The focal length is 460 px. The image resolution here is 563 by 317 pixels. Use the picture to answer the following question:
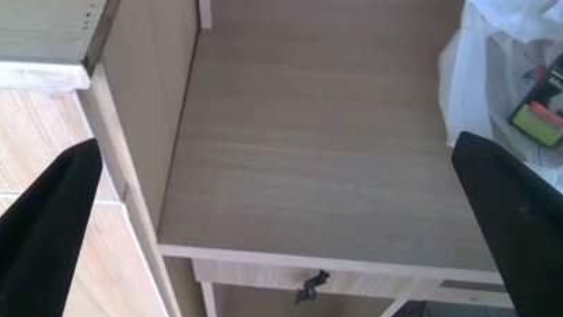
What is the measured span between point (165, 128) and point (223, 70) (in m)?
0.156

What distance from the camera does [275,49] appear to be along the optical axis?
24.36 inches

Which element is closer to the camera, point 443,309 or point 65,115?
point 65,115

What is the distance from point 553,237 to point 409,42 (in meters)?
0.592

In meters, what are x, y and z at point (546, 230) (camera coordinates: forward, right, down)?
(0.097, 0.052, 0.014)

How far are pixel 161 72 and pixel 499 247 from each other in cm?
35.9

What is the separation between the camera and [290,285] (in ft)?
1.780

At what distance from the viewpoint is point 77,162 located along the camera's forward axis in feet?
0.354

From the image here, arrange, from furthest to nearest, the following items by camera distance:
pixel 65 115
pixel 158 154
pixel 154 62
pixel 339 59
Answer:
1. pixel 339 59
2. pixel 158 154
3. pixel 154 62
4. pixel 65 115

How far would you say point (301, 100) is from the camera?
574mm

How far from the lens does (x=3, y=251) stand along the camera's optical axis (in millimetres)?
84

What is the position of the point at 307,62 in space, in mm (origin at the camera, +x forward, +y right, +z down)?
(612, 31, -122)

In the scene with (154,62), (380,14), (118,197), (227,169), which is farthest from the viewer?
(380,14)

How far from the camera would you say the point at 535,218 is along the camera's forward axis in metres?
0.101

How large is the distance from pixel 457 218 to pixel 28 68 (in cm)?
42.3

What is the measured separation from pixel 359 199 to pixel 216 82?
0.739 feet

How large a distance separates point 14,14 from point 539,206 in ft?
0.883

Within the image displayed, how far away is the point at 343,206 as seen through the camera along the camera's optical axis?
49.3 cm

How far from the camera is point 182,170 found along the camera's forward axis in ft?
1.632

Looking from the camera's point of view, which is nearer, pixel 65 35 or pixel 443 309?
pixel 65 35

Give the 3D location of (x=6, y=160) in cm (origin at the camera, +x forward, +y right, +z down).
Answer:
(30.9, -19.4, 0.2)

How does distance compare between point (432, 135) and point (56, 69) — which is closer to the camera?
point (56, 69)

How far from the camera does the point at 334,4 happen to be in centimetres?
68.4
